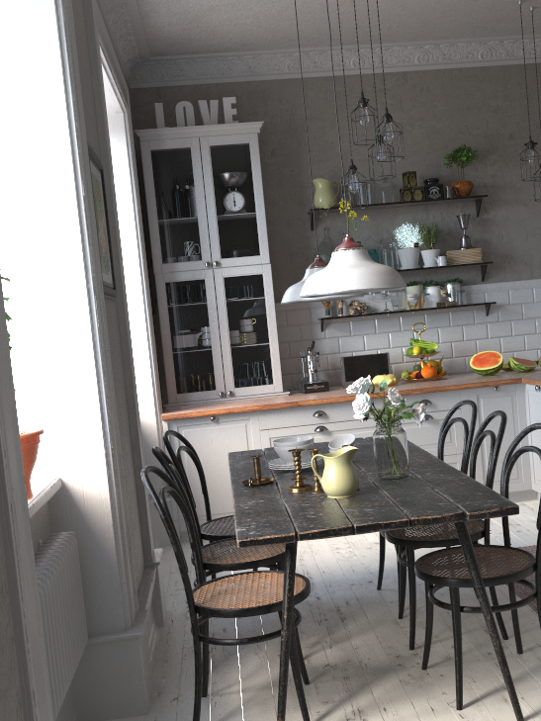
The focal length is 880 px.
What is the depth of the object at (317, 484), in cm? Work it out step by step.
Endpoints: (316, 448), (317, 493)
Actual span: about 16.7 cm
Span in the image = sqrt((317 - 316)^2 + (493 - 448)^2) = 45 px
Depth = focal length * actual span / span in the image = 880 * 16.7 / 45 = 326.6 cm
